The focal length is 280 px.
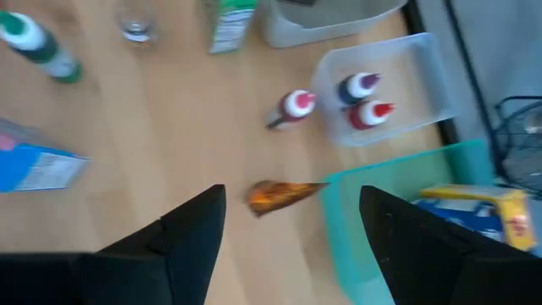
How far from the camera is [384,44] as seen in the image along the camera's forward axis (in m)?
0.38

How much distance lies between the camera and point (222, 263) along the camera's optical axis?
352mm

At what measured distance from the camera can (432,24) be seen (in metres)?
1.56

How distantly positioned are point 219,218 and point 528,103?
2.09 m

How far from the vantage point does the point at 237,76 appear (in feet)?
1.25

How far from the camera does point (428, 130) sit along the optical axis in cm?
45.2

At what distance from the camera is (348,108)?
353mm

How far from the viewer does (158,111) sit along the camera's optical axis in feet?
1.15

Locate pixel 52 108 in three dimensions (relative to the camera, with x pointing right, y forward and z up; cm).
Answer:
(-25.3, 31.9, 4.9)

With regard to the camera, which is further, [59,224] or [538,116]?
[538,116]

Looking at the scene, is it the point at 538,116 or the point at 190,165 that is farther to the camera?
the point at 538,116

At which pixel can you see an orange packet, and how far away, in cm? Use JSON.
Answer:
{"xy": [275, 195], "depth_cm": 29.3}

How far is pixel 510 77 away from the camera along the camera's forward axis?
1.68m

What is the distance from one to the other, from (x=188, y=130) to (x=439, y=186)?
385 mm

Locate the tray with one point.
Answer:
(347, 233)

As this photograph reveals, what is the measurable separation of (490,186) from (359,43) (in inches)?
10.82

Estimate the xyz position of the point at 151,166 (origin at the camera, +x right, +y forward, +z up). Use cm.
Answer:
(-14.7, 34.1, -1.9)

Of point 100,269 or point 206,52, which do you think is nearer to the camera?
point 100,269

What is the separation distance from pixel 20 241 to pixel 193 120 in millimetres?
230
